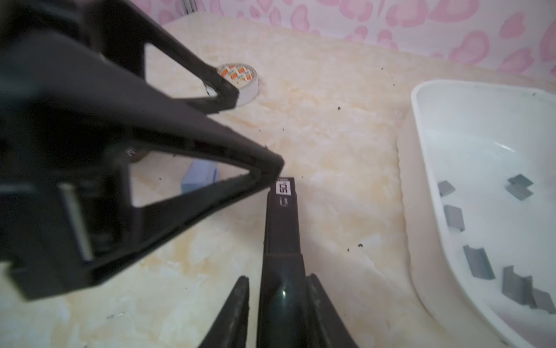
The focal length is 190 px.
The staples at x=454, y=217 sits 19.0cm from the camera.
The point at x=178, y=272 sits 17.5cm from the camera.
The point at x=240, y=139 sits 6.9cm from the camera.
